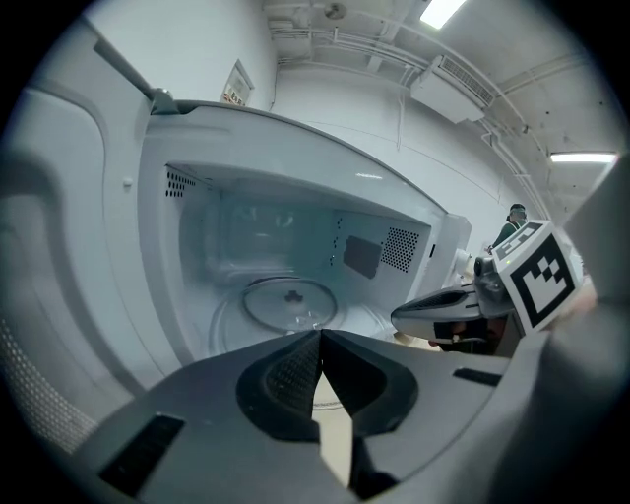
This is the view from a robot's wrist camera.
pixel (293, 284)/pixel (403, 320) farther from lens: pixel (293, 284)
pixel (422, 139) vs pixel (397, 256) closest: pixel (397, 256)
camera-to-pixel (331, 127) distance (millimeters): 1500
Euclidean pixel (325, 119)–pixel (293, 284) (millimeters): 2096
